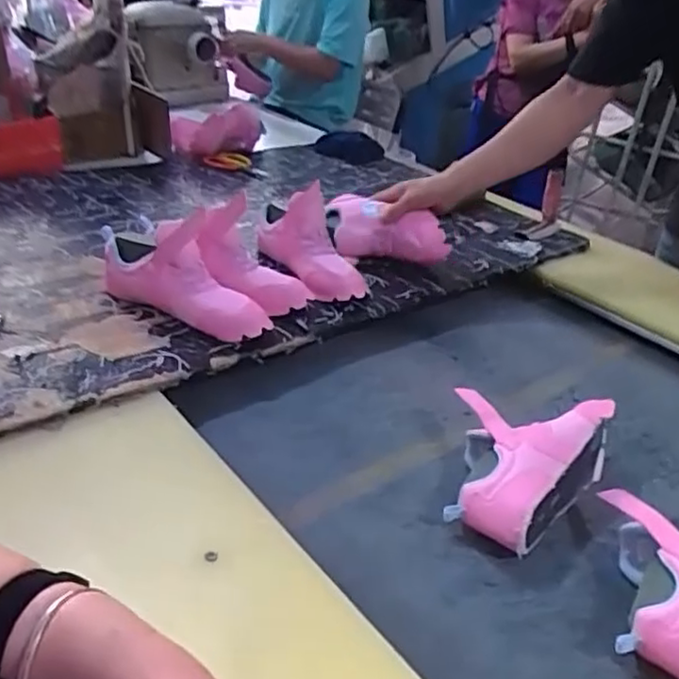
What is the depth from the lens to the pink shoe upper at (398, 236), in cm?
122.6
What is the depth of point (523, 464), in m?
0.747
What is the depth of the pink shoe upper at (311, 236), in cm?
109.6
